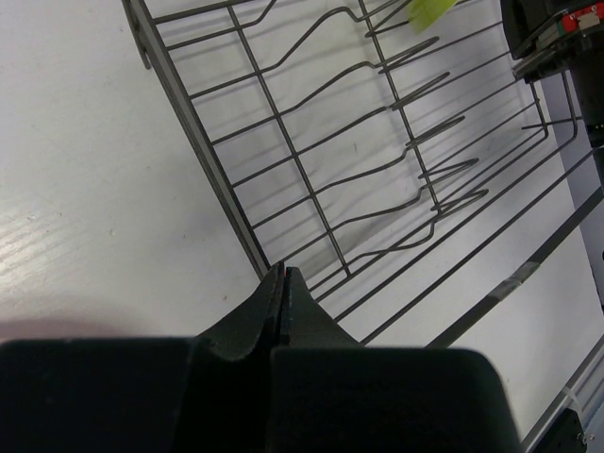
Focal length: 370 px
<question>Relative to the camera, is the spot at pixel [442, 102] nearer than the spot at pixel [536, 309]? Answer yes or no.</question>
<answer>yes</answer>
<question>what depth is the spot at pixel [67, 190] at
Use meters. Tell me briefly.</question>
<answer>About 0.216 m from the camera.</answer>
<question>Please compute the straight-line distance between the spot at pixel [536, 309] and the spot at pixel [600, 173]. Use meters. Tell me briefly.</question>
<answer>approx 0.272 m</answer>
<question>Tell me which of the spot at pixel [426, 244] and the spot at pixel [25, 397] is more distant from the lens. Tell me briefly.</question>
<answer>My answer is the spot at pixel [426, 244].</answer>
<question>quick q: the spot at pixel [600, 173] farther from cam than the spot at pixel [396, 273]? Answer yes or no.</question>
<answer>no</answer>
